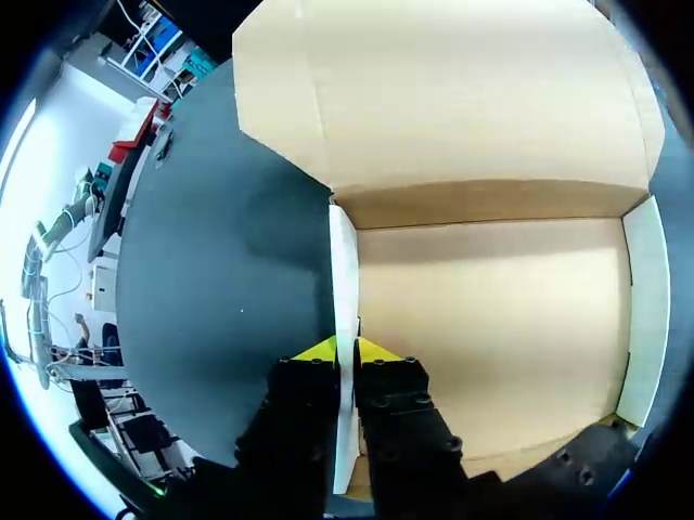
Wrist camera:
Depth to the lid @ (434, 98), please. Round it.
Around 7 centimetres.

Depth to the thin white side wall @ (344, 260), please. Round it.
Around 10 centimetres.

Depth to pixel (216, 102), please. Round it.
Around 25 centimetres.

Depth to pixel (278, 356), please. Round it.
Around 13 centimetres.

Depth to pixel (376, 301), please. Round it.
Around 12 centimetres.

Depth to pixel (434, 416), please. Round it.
Around 5 centimetres.

